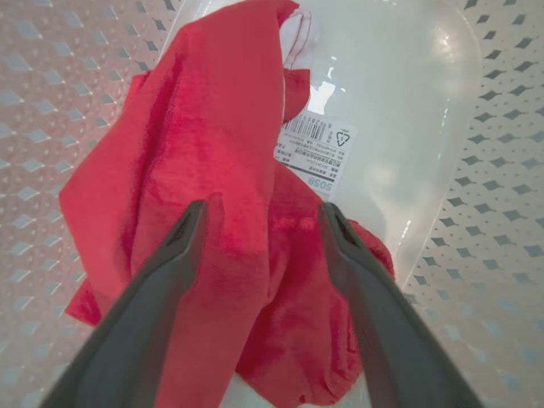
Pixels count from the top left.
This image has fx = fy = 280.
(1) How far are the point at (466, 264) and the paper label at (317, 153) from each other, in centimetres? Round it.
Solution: 11 cm
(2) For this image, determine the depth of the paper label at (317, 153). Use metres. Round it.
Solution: 0.19 m
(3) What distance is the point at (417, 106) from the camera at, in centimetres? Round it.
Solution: 19 cm
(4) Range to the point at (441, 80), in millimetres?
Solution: 183 mm
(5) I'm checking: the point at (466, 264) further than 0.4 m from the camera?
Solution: nope
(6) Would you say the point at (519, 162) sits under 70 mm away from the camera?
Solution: nope
